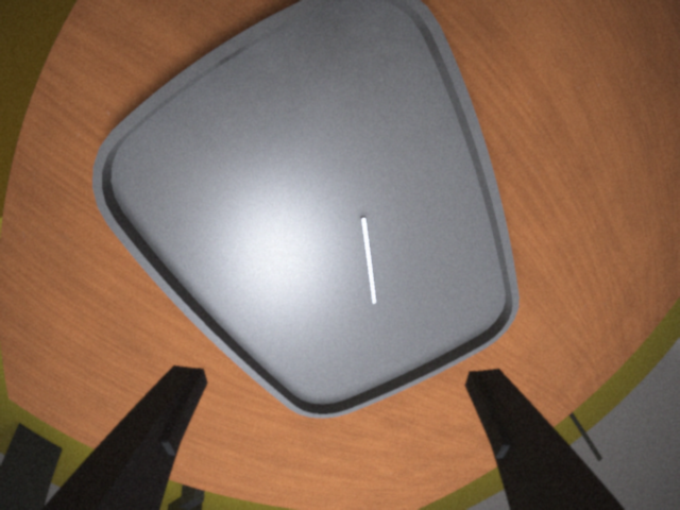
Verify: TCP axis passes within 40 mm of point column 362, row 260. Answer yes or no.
yes
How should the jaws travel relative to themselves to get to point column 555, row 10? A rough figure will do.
148 mm to the right, 170 mm up, 120 mm forward
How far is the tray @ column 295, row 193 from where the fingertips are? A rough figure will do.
about 121 mm
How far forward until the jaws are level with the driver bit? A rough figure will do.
about 124 mm
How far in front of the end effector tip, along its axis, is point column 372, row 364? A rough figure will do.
about 144 mm
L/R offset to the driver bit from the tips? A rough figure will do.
19 mm to the right
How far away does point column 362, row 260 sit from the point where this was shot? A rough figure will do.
about 207 mm
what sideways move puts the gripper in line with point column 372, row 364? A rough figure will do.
29 mm to the right
